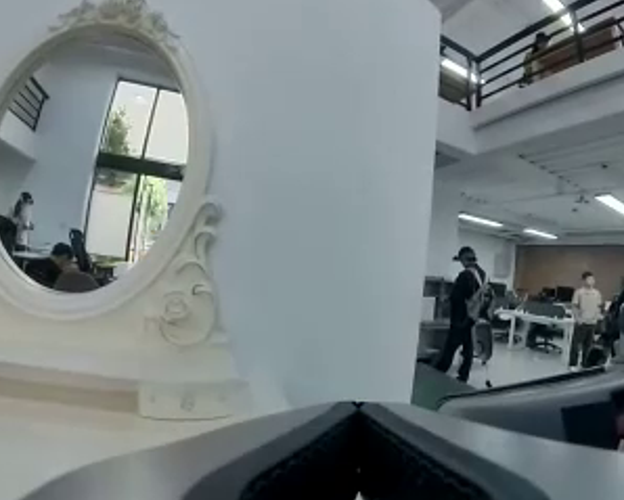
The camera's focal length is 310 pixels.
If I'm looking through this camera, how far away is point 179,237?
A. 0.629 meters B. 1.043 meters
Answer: A.
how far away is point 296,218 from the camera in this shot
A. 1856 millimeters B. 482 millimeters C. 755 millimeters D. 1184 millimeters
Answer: C.
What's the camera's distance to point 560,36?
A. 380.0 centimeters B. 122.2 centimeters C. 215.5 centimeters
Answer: C.
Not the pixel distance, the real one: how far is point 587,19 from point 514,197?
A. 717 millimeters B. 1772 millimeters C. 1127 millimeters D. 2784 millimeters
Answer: D.
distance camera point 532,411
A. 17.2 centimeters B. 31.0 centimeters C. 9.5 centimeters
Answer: C.
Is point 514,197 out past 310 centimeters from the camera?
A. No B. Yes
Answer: B.
